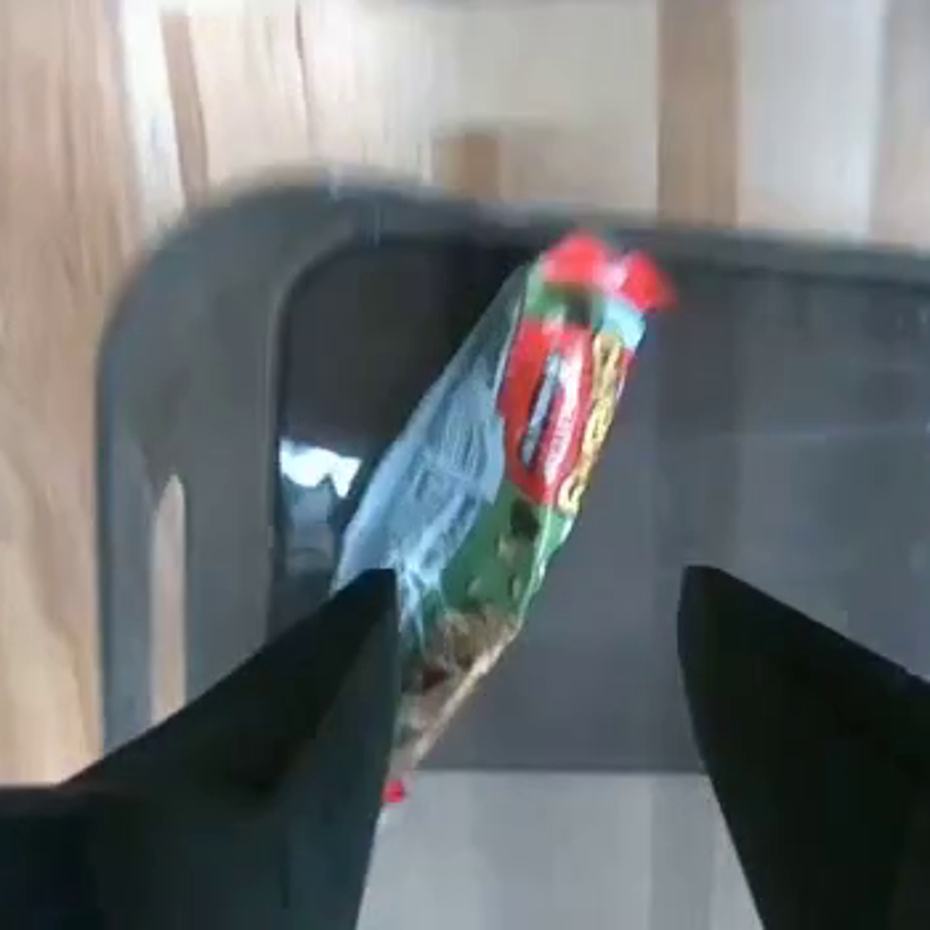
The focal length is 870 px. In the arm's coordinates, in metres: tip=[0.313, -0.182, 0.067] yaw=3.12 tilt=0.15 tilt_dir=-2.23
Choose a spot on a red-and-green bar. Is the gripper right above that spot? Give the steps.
Red-and-green bar: at (511, 479)
Where the gripper would land: (486, 503)
Gap right in the image ≈ 0.005 m
Gap up in the image ≈ 0.005 m
Image right, in the arm's axes = (cos(yaw), sin(yaw)) = (cos(3.12), sin(3.12)) = (-1.000, 0.022)
Image up, in the arm's axes = (-sin(yaw), cos(yaw)) = (-0.022, -1.000)
Move = gap right × image right + gap up × image up = 0.005 × (-1.000, 0.022) + 0.005 × (-0.022, -1.000) = (-0.005, -0.005) m
Target = tip + move = (0.313, -0.182) + (-0.005, -0.005) = (0.308, -0.187) m
Distance to move = √((-0.005)² + (-0.005)²) = 0.007 m
Lined up (within 0.02 m)? 0.007 < 0.02, so yes
